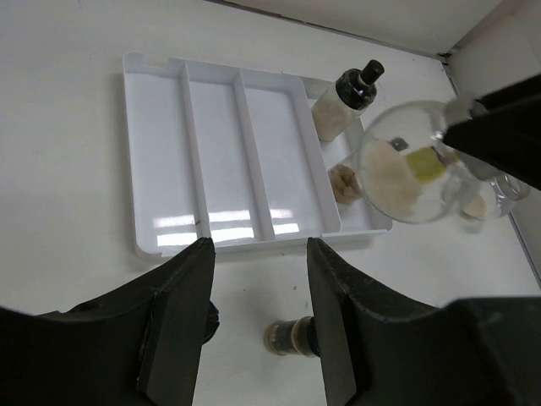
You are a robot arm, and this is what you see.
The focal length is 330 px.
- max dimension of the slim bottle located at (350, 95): 13.1 centimetres
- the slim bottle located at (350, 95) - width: 5.7 centimetres
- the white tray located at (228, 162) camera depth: 45.5 centimetres
